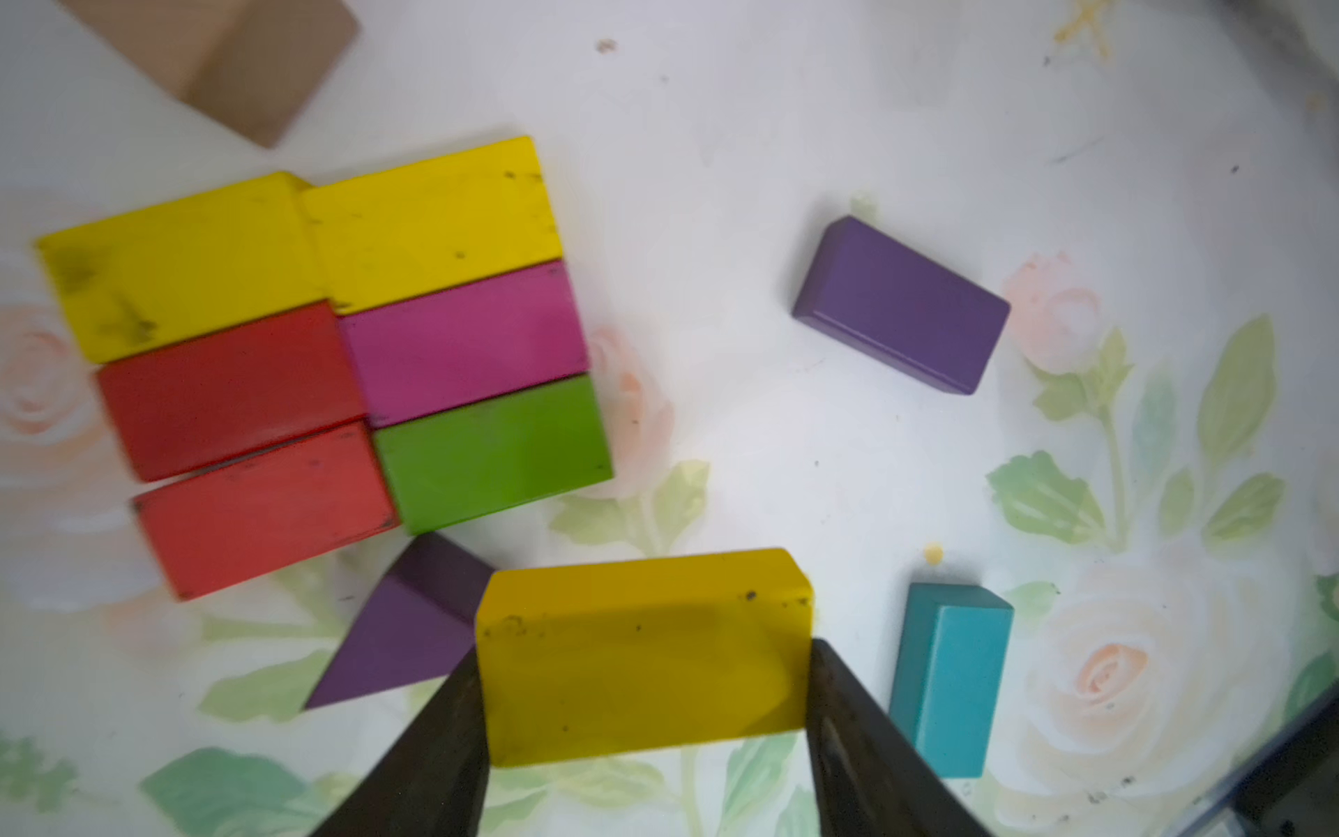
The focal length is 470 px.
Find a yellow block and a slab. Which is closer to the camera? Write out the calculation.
Yellow block: at (634, 655), depth: about 8.6 cm
Slab: at (881, 298), depth: about 14.1 cm
Compare the depths: 8.6 < 14.1
Closer to the camera: yellow block
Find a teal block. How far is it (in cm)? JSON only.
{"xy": [959, 620], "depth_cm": 15.7}
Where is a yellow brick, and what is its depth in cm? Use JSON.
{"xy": [174, 271], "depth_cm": 11.7}
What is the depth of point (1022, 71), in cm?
15.3
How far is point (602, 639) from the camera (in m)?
0.09
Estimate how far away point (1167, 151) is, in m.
0.16
